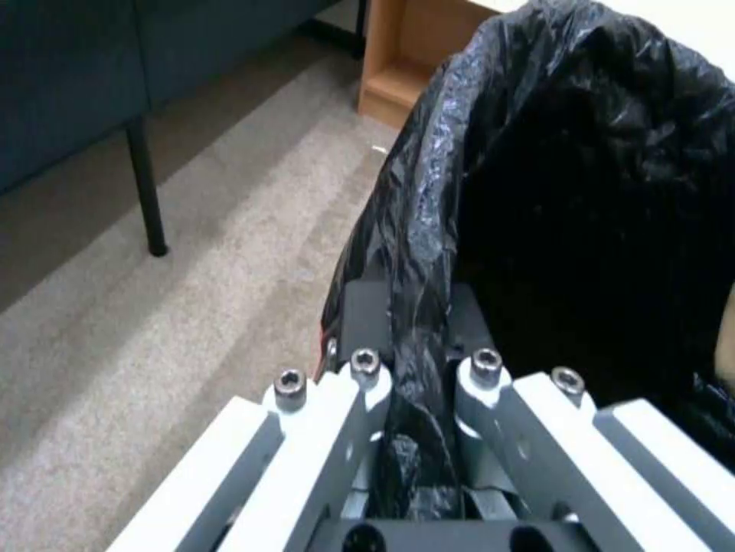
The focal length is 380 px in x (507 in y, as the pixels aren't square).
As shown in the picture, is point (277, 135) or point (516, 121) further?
point (277, 135)

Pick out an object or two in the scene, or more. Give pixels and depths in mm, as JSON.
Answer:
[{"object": "black bag", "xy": [574, 192], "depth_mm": 189}]

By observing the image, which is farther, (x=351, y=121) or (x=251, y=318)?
(x=351, y=121)

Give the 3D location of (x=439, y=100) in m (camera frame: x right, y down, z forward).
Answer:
(0.024, -0.044, 0.125)

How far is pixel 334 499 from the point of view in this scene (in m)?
0.07

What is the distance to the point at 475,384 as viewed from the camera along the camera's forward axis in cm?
8.7

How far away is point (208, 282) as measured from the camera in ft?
1.93

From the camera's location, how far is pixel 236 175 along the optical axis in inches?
30.53

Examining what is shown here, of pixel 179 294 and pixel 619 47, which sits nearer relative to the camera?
pixel 619 47

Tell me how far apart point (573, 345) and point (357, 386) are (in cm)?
18.5

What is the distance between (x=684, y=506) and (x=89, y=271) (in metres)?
0.69

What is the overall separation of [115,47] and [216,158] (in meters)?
0.39

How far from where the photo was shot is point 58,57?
14.18 inches

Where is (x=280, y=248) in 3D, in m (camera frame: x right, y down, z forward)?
(-0.152, -0.038, 0.665)

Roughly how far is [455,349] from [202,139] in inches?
34.11

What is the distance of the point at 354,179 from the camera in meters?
0.83

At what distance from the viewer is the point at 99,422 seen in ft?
1.42

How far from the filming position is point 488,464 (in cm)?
8.8
